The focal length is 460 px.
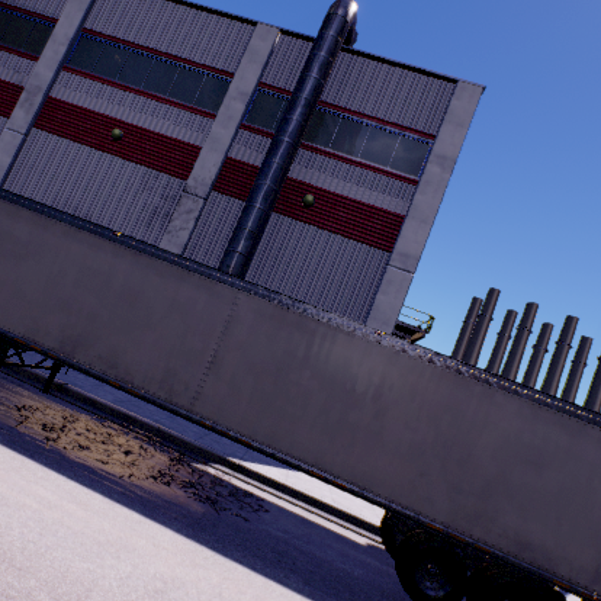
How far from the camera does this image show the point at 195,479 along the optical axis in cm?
919

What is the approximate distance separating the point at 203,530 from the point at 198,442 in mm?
4876

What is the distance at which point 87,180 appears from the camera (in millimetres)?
17554

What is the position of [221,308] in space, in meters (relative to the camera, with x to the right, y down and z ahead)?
(-1.54, 0.16, 8.79)

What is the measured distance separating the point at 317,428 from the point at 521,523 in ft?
11.8

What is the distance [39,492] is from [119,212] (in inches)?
535

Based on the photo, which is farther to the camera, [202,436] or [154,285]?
[202,436]

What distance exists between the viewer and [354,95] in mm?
18184

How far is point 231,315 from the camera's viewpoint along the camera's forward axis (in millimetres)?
8754

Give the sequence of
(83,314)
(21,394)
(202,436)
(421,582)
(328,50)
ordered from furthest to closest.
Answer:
(328,50) → (202,436) → (21,394) → (83,314) → (421,582)

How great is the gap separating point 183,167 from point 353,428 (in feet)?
43.0

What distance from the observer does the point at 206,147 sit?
1758cm

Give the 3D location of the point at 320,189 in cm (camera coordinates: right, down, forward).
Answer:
(65, -409, 1748)

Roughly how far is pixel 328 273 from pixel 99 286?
9.38 m

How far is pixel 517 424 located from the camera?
8.23m

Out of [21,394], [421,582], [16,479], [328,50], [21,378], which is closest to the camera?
[16,479]

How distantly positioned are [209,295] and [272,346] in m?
1.57

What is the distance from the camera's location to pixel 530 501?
7972 mm

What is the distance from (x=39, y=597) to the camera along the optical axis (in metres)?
3.71

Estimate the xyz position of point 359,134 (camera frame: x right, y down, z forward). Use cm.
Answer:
(213, -625, 1803)

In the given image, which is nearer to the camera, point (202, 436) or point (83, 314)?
point (83, 314)

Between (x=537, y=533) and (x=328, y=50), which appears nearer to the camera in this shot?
(x=537, y=533)

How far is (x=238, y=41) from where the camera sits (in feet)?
61.3
